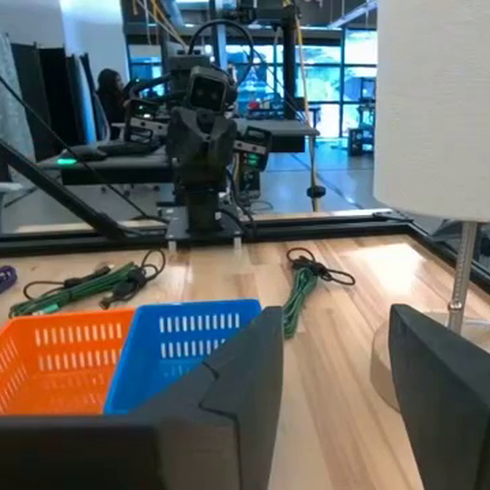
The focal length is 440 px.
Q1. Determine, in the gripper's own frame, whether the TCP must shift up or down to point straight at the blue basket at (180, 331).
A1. The gripper should go down.

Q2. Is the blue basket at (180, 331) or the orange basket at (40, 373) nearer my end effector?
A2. That would be the blue basket.

